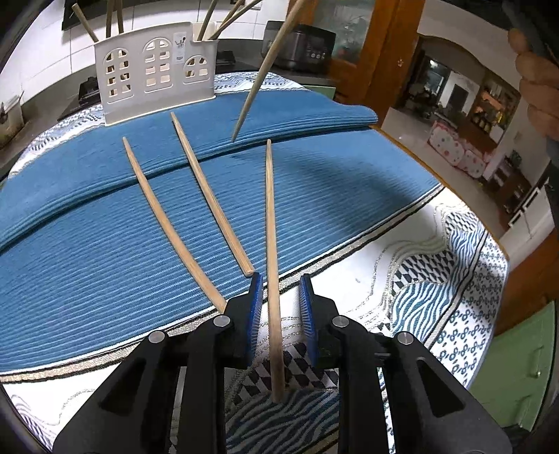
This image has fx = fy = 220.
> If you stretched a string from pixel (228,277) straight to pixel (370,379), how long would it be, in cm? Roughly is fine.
approximately 10 cm
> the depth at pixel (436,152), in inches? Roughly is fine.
approximately 108 in
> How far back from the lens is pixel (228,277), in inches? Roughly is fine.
approximately 5 in
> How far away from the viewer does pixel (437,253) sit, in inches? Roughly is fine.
approximately 7 in
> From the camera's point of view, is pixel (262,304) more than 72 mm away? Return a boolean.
true
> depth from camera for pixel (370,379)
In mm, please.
approximately 48 mm
